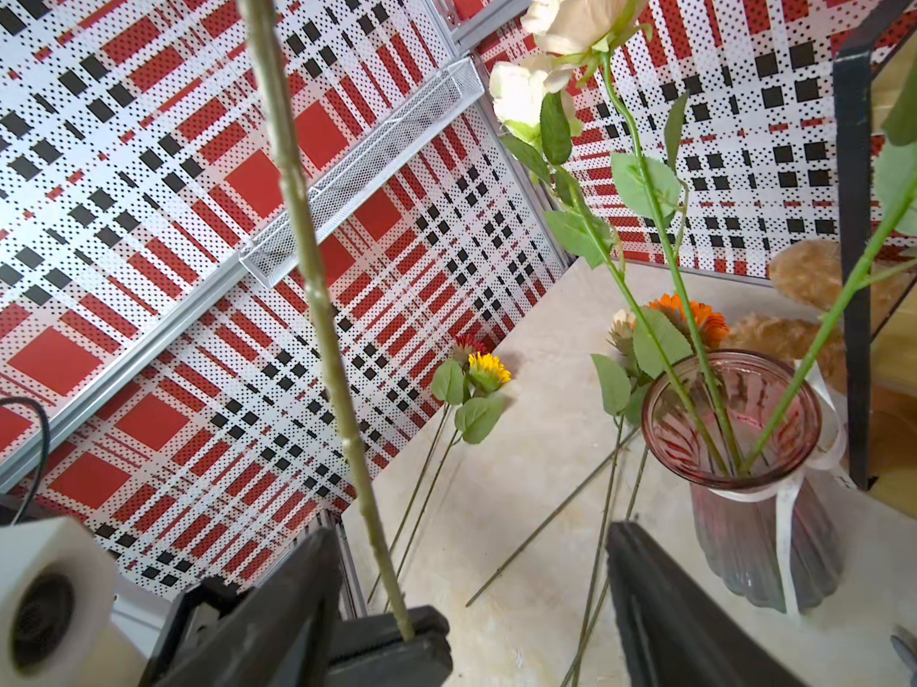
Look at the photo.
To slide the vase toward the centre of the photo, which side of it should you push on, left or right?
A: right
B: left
A
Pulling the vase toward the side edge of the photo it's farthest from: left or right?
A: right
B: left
B
